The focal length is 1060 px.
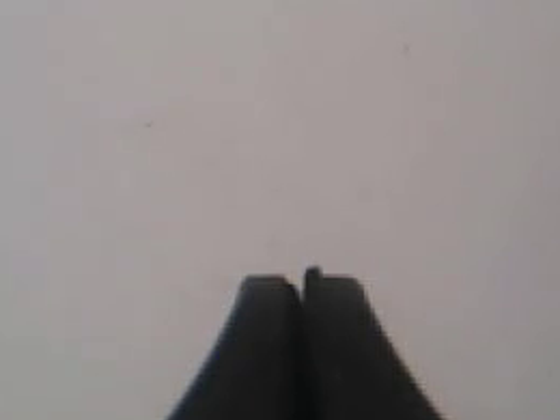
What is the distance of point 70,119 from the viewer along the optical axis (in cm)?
33.4

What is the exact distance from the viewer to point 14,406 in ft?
0.875

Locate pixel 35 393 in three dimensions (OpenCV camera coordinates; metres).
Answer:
(-0.060, 0.044, 0.269)

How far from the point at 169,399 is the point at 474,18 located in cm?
16.7

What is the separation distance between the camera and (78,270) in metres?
0.293

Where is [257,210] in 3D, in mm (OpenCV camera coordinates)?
(-6, 0, 302)

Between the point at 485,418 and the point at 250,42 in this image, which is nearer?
the point at 485,418

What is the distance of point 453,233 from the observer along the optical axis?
291 mm

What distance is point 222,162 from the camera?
1.036 feet

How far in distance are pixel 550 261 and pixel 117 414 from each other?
117mm

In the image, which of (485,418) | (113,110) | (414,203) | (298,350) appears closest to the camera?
(298,350)

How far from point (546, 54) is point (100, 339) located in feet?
0.542

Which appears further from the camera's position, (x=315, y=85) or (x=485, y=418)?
(x=315, y=85)

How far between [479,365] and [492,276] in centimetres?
2.7

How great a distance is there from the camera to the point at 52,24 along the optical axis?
36.8 cm

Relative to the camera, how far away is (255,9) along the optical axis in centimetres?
36.5

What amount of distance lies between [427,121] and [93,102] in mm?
107

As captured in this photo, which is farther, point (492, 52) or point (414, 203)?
point (492, 52)

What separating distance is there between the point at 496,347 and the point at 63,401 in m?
0.106

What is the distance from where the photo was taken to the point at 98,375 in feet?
0.887

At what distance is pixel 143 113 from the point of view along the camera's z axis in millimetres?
333

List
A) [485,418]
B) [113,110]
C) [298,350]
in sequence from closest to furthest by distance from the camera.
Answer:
1. [298,350]
2. [485,418]
3. [113,110]

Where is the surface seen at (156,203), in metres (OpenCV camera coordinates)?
(-0.036, -0.002, 0.307)
